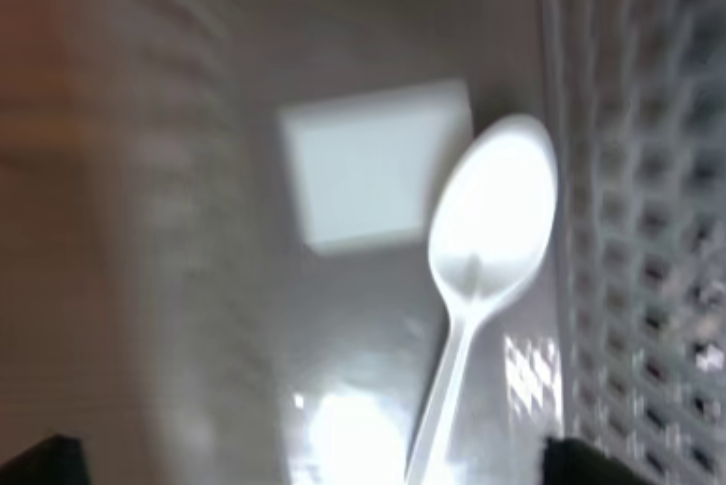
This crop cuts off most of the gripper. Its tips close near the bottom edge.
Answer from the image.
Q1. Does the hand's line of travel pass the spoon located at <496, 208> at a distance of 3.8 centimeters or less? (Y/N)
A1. N.

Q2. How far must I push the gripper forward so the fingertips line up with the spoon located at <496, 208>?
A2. 11.8 centimeters.

